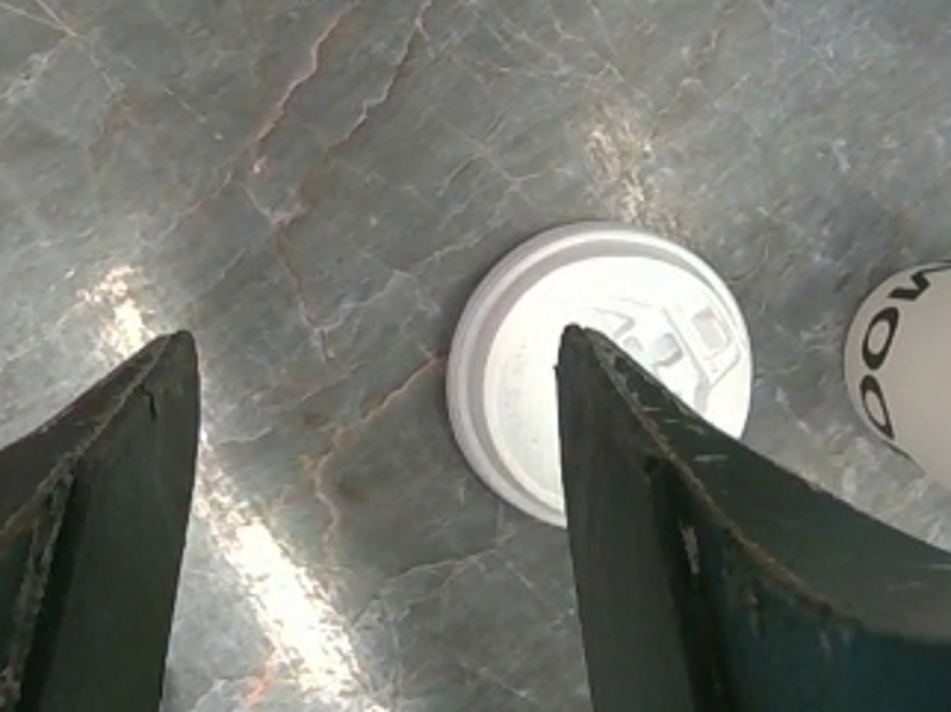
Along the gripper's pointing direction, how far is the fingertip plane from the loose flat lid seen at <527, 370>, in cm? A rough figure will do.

About 9 cm.

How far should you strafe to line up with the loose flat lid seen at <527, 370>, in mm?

Right 41 mm.

